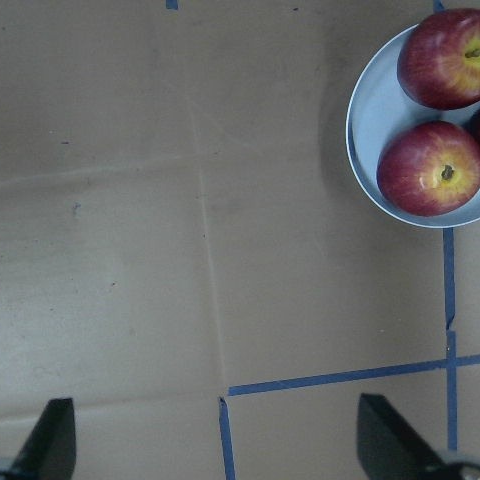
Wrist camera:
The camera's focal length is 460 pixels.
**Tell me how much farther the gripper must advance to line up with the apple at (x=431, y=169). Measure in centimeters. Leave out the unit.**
22.1

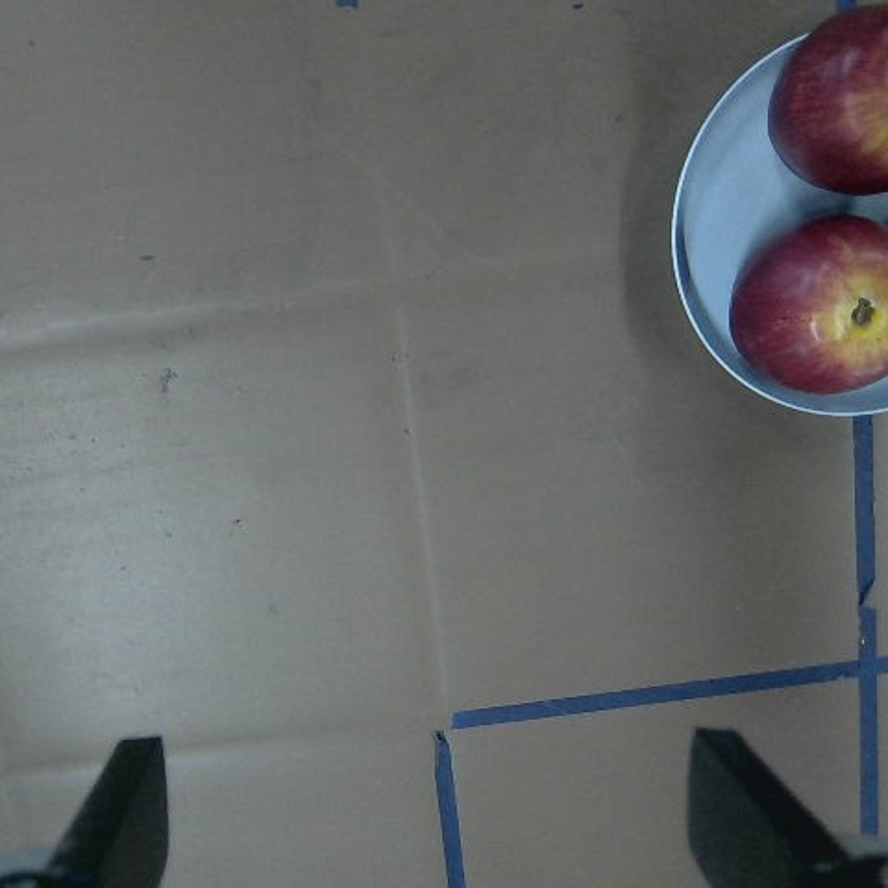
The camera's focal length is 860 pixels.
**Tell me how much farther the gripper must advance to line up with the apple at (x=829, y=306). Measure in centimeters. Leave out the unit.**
21.7

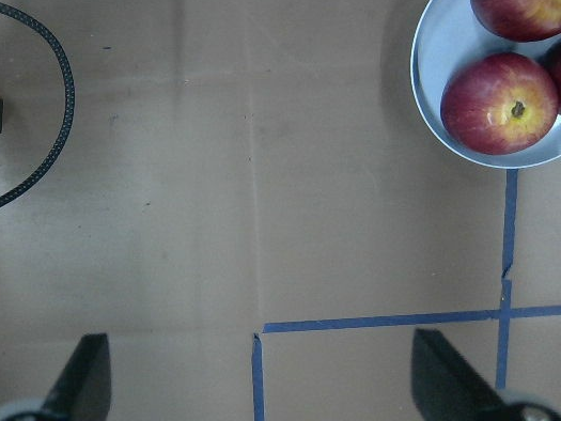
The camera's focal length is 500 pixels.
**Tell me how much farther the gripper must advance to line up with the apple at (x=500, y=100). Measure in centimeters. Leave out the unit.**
21.5

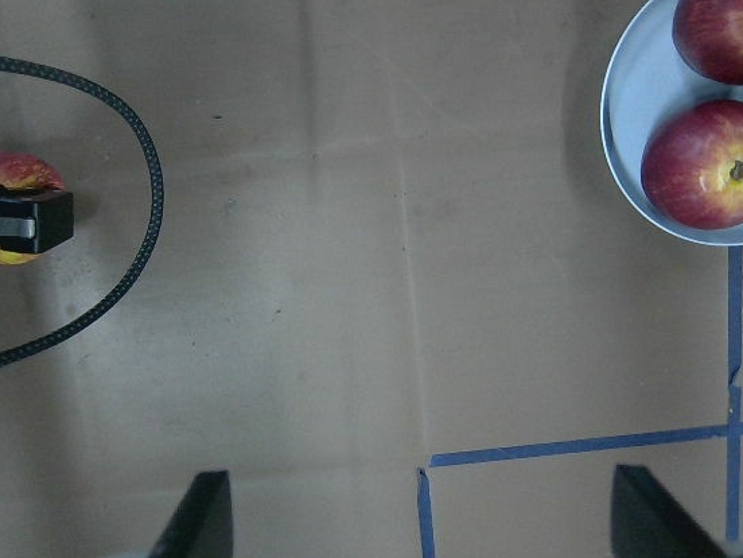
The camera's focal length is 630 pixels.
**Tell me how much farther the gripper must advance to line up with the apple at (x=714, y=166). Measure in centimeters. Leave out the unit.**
21.6

